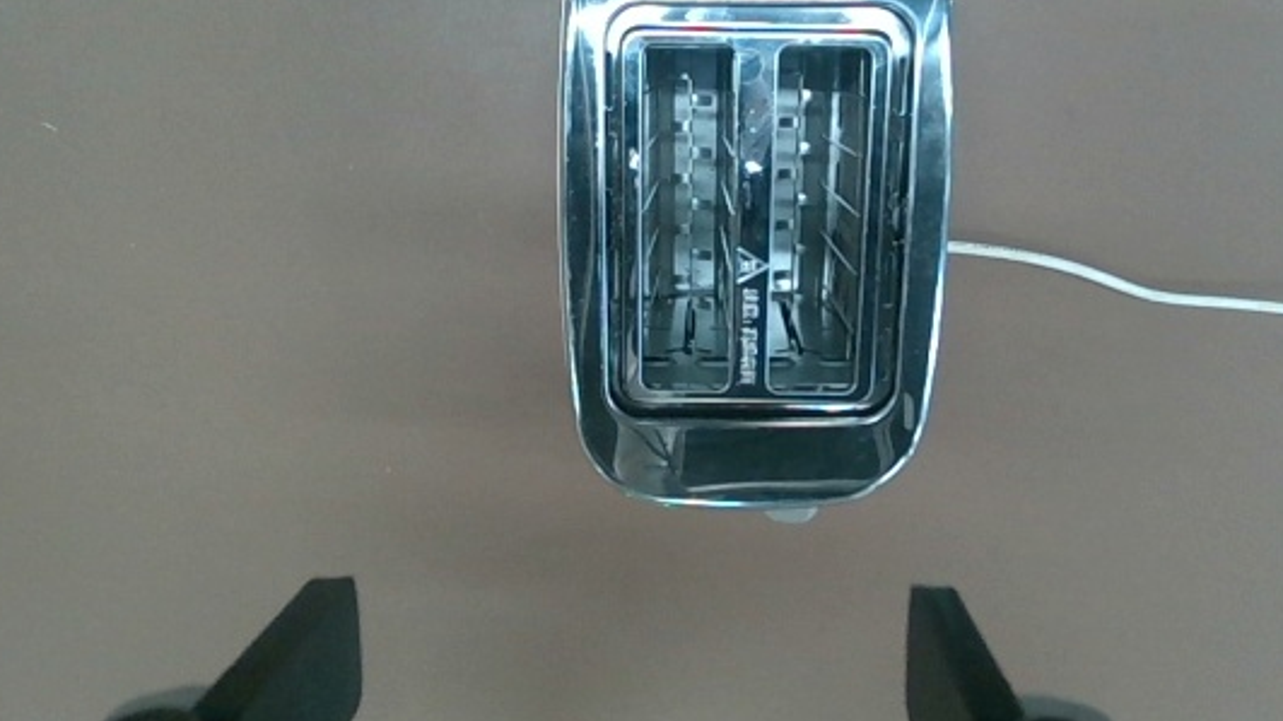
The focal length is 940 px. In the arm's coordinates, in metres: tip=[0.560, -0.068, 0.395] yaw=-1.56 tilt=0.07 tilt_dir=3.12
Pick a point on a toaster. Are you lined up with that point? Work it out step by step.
Toaster: at (753, 251)
Going straight down, the gripper lands at: (672, 311)
Gap right in the picture ≈ 0.032 m
Gap up in the picture ≈ 0.026 m
Picture right, in the arm's axes = (cos(yaw), sin(yaw)) = (cos(-1.56), sin(-1.56)) = (0.011, -1.000)
Picture up, in the arm's axes = (-sin(yaw), cos(yaw)) = (1.000, 0.011)
Move = gap right · picture right + gap up · picture up = 0.032 · (0.011, -1.000) + 0.026 · (1.000, 0.011) = (0.026, -0.032) m
Target = tip + move = (0.560, -0.068) + (0.026, -0.032) = (0.586, -0.100) m
Distance to move = √(0.026² + (-0.032)²) = 0.041 m
Lined up (within 0.02 m)? 0.041 ≥ 0.02, so no
